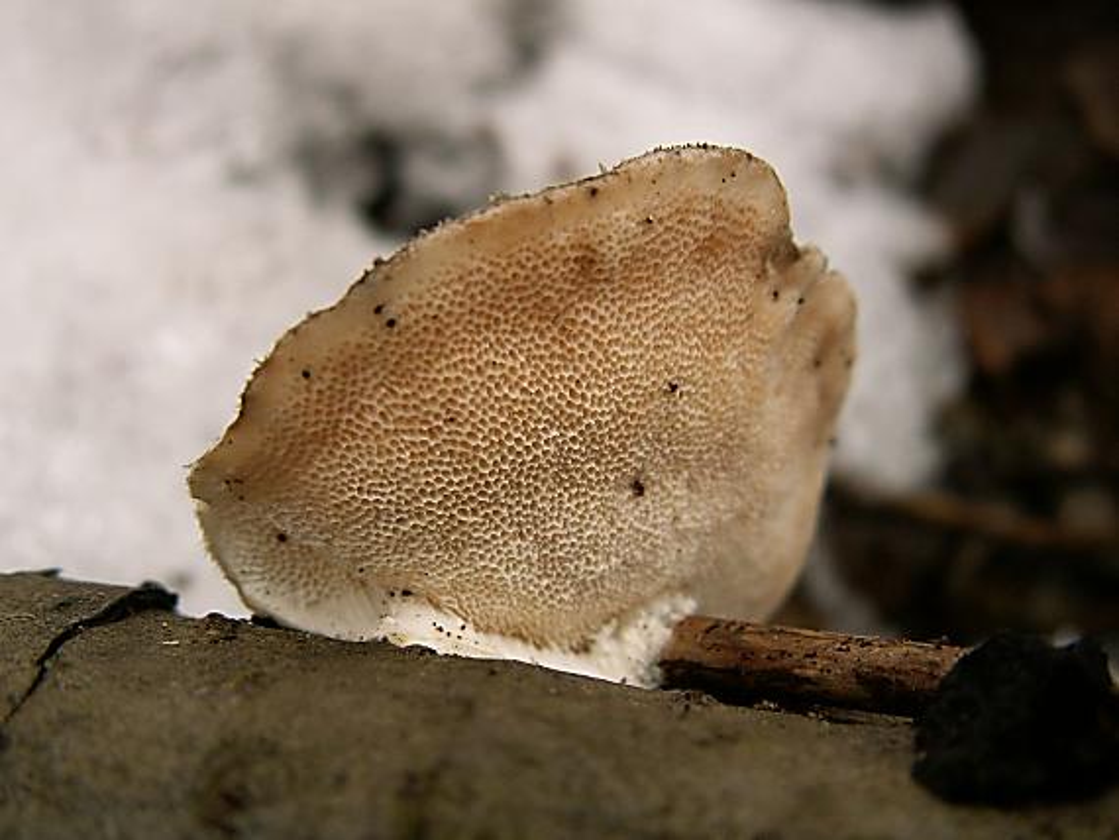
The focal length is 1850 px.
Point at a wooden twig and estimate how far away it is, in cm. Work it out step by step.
Pixel: (801, 668)
Edges: (664, 656), (943, 676)
Apparent size = √((943 − 664)² + (676 − 656)²) = 280 px
Real size ≈ 1.7 cm
Depth = focal length × real size ÷ apparent size = 1850 × 1.7 ÷ 280 = 11.2 cm
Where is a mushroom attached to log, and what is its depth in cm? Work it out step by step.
Pixel: (544, 422)
Edges: (220, 558), (851, 299)
Apparent size = √((851 − 220)² + (558 − 299)²) = 682 px
Real size ≈ 4.0 cm
Depth = focal length × real size ÷ apparent size = 1850 × 4.0 ÷ 682 = 10.9 cm
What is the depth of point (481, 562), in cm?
11.2
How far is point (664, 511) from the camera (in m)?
0.12
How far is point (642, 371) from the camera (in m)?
0.11
